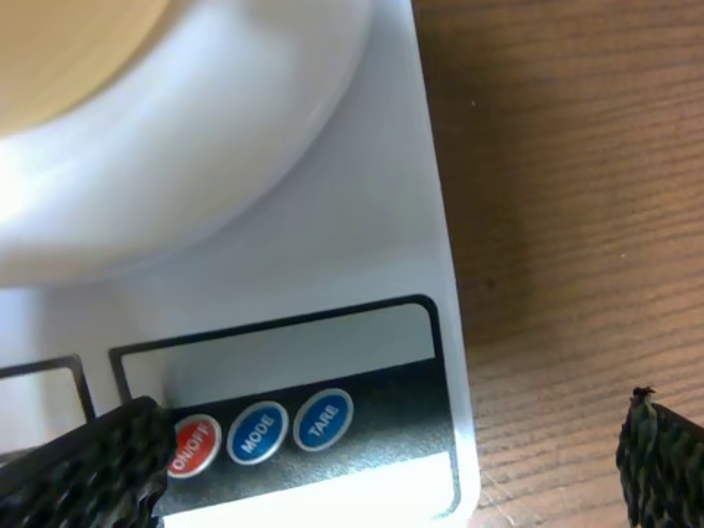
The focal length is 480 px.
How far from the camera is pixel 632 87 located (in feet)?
0.423

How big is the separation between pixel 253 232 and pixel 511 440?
3.49 inches

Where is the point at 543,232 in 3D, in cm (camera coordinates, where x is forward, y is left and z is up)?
(12.7, -5.3, 0.9)

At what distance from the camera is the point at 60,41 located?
7.4cm

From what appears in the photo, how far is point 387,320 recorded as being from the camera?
0.333 ft

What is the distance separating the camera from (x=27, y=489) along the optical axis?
68 millimetres

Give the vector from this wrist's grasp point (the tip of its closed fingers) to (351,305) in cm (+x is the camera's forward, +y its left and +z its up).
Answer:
(0.6, 0.9, 2.5)

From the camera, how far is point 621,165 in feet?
0.422

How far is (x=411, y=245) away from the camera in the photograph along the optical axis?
0.328ft

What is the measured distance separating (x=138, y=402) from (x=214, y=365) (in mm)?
15

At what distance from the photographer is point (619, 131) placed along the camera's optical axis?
129 millimetres

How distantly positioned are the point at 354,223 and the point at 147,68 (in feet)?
0.147

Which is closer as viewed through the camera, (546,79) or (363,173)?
(363,173)

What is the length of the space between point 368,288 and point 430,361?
21 mm

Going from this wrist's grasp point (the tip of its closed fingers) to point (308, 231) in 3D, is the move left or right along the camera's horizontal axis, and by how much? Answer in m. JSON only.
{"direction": "left", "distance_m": 0.018}

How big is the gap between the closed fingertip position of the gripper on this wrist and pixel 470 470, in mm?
27

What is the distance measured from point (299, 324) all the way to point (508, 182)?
0.069 m

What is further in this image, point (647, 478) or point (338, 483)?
point (338, 483)

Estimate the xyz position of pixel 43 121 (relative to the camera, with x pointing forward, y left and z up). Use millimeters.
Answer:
(78, 47, 22)

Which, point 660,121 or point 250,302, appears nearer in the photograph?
point 250,302

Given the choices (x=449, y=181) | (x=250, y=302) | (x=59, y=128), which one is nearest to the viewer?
(x=59, y=128)

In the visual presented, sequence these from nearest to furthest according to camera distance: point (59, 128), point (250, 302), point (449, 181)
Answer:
point (59, 128) < point (250, 302) < point (449, 181)

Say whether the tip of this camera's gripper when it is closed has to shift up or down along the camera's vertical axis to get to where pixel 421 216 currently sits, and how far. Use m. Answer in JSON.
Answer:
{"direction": "up", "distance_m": 0.044}

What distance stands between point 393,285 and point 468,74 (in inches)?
2.57

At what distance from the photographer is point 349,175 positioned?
0.321 feet

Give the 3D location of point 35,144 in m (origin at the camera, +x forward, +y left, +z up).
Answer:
(0.079, 0.049, 0.019)

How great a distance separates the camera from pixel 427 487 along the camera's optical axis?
10.8 centimetres
